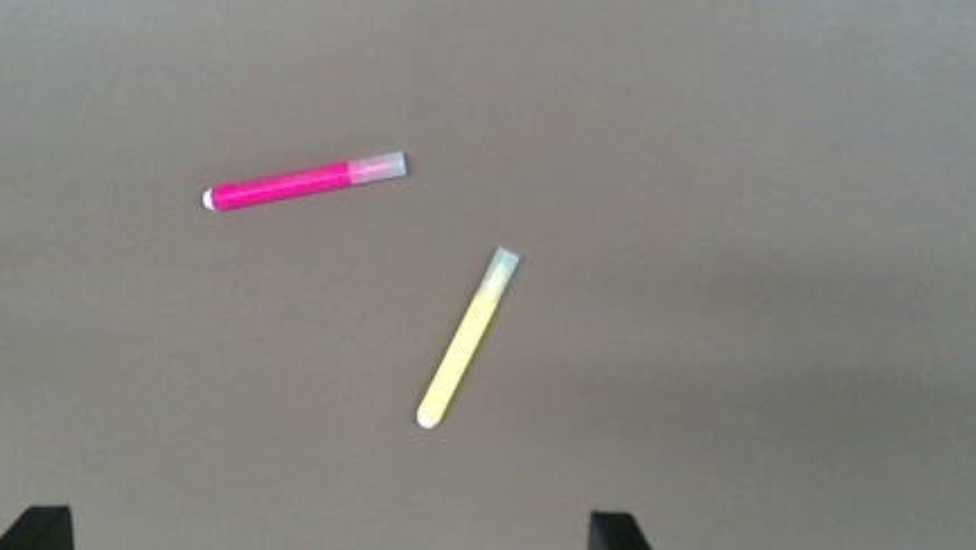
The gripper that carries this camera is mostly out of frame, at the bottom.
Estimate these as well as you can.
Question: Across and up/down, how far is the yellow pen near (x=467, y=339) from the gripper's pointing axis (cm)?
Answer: Aligning the claw with the yellow pen near (x=467, y=339) in the gripper frame takes 6.1 centimeters right and 7.2 centimeters down.

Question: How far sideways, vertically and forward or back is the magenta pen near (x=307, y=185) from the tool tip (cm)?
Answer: Head 4.4 centimeters left, 3.0 centimeters up and 41.1 centimeters forward.

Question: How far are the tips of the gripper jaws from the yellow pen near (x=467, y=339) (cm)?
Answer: approx 42.0 centimeters

